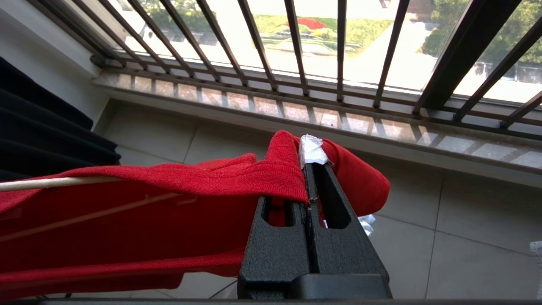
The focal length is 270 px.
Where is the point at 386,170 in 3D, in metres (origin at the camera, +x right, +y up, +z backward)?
(0.497, -0.072, -1.187)

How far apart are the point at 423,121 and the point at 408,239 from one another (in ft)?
1.596

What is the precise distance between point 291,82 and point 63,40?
1113mm

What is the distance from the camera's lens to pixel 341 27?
28.98 inches

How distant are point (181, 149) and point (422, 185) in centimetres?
121.7

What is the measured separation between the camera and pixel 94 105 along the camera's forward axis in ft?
5.288

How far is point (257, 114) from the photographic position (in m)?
1.168

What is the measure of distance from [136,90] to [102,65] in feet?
0.876

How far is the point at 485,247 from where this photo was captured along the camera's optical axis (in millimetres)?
1022

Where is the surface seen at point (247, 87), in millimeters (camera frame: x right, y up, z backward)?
(-108, 280, -1168)

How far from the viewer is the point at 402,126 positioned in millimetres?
978

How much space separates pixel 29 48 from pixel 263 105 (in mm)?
1124

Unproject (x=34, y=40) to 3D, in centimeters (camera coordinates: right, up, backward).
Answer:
(-109.8, 51.9, -124.3)

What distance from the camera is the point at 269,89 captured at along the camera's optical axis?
113.8cm

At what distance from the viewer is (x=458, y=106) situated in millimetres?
887

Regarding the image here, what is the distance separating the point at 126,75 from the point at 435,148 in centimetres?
146.6

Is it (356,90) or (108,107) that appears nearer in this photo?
(356,90)

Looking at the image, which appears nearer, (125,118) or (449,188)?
(449,188)

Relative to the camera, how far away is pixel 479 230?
1.041 metres

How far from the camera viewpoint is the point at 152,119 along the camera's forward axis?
5.387 feet

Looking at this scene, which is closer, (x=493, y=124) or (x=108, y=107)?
(x=493, y=124)
